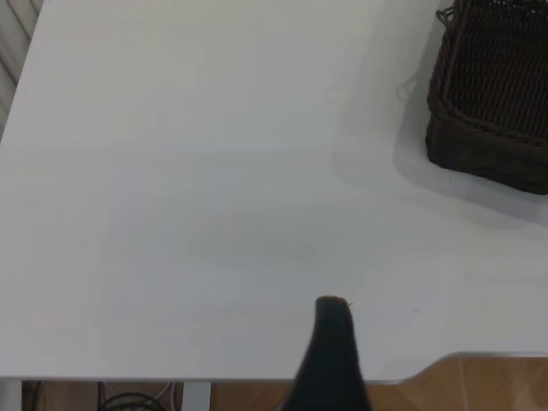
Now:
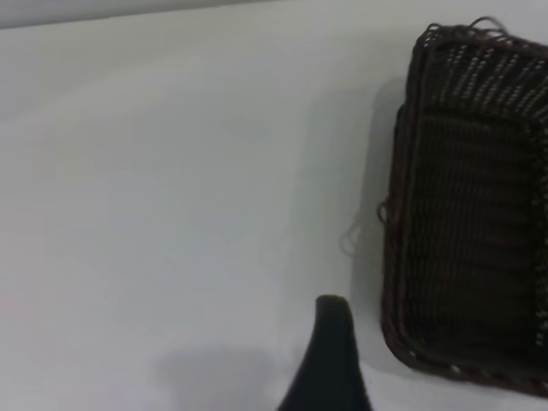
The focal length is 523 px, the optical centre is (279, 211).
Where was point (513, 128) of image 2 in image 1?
out of view
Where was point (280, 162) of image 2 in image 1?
[352, 28]
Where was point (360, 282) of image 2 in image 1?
[410, 121]
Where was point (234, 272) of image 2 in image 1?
[300, 100]
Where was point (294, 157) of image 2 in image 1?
[365, 26]
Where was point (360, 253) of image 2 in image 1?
[413, 101]
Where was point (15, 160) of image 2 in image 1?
out of view
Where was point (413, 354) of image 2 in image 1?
[454, 123]
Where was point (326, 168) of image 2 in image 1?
[392, 37]
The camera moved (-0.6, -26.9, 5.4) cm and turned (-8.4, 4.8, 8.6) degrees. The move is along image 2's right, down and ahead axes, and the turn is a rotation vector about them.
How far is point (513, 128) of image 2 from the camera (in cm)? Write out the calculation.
Same point in image 1: out of view, so can't triangulate
Depth ≈ 55.2 cm
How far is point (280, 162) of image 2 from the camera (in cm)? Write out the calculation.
Same point in image 1: (352, 28)
Lens distortion: small
Corrected for the turn = (352, 28) rotated by (8.4, -4.8, -8.6) degrees = (275, -68)
Parallax in y = -68 − 162 = -230 px
Pixels from centre = -68 − 211 = -279 px
Depth = (focal length × move down − pixels from centre × move ahead) / parallax = (523 × (-26.9) − (-279) × 5.4) / (-230) = (-14068.7 − (-1506.6)) / (-230) = -12562.1 / (-230) = 54.6 cm
